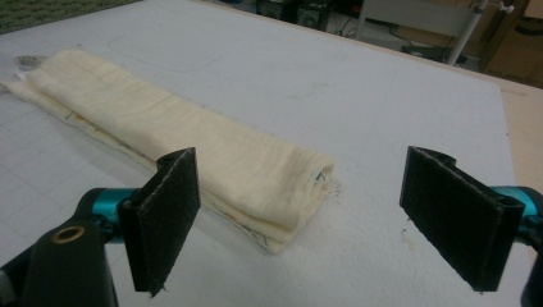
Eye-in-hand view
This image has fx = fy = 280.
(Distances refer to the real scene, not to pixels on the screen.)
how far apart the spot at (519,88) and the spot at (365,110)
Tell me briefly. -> Somewhere around 24cm.
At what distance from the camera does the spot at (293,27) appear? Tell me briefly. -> About 46cm.
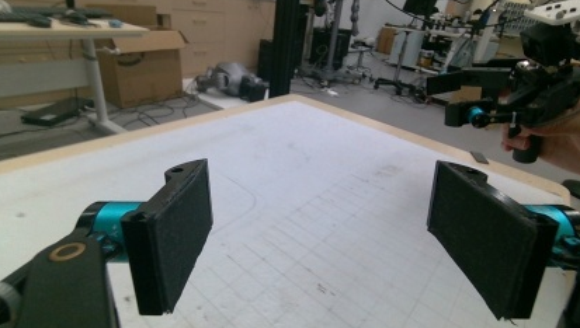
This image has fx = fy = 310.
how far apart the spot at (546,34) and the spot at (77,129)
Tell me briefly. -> Somewhere around 220cm.
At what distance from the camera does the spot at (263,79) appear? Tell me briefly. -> About 312cm.
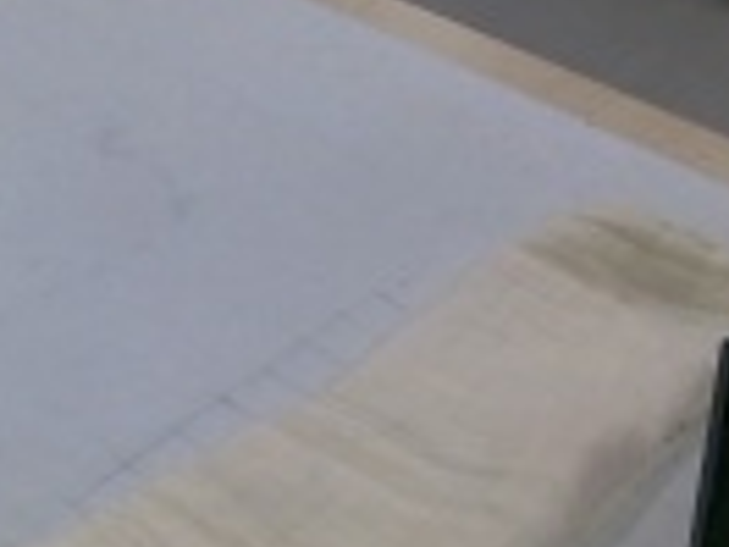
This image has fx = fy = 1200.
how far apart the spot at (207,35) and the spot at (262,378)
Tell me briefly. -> Somewhere around 23cm.
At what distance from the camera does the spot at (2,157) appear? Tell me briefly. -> About 38cm.
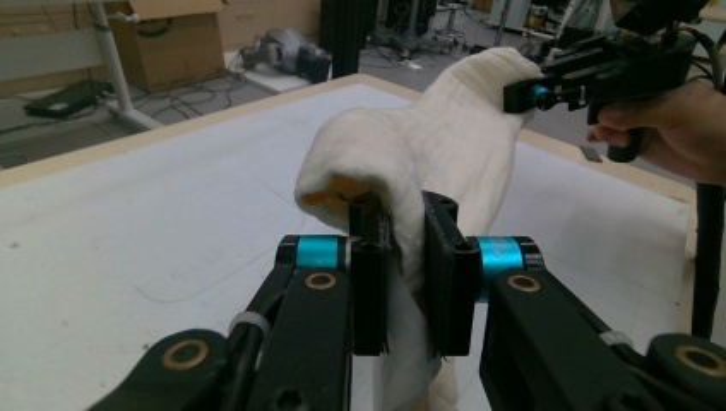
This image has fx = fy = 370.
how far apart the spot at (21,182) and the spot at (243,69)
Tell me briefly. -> Somewhere around 244cm.
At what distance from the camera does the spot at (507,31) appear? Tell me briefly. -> About 372cm.
